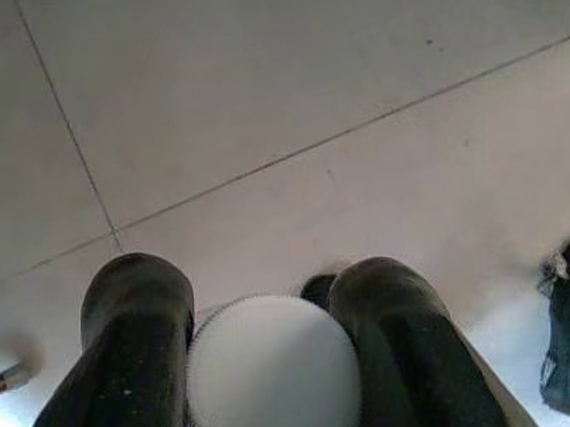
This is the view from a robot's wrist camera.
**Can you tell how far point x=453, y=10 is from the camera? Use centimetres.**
Roughly 62.8 centimetres from the viewpoint.

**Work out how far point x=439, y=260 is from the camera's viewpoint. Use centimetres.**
64.3 centimetres from the camera.

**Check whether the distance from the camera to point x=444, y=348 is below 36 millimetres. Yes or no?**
no

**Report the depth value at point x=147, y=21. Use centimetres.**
Point x=147, y=21 sits about 64.1 centimetres away.

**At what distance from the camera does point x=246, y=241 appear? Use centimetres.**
Roughly 65.2 centimetres.

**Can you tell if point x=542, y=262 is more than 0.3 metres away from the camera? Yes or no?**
yes

